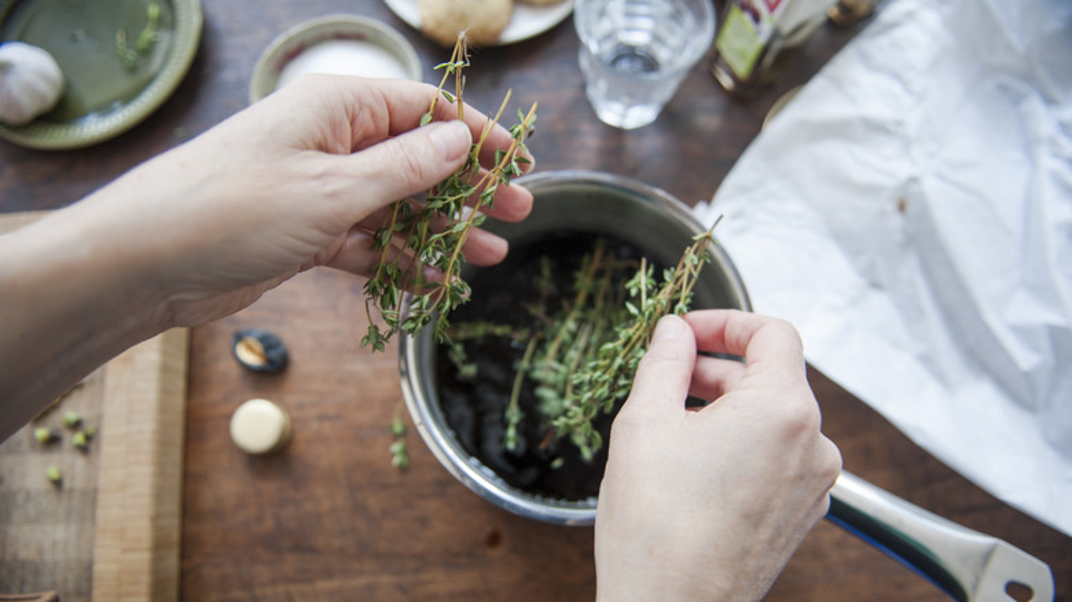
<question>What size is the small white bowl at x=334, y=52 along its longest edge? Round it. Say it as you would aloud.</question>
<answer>Ten centimetres</answer>
